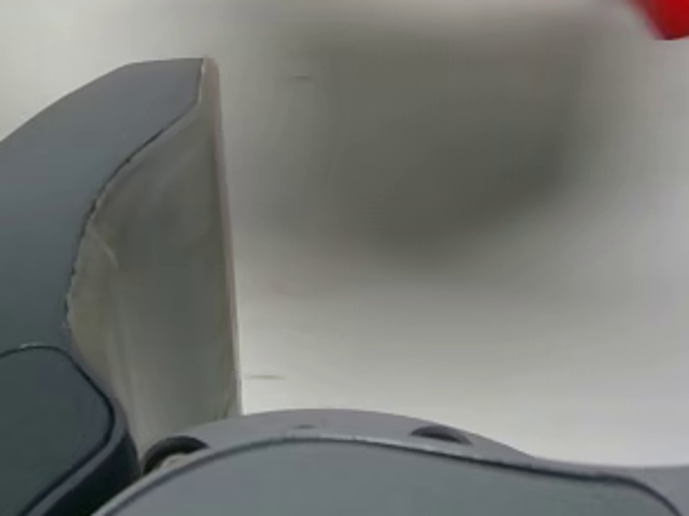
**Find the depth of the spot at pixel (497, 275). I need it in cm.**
approximately 30.2 centimetres

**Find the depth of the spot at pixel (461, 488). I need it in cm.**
approximately 6.1 centimetres

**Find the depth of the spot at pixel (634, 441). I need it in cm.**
approximately 38.1 centimetres

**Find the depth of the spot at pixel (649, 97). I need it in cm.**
approximately 25.3 centimetres

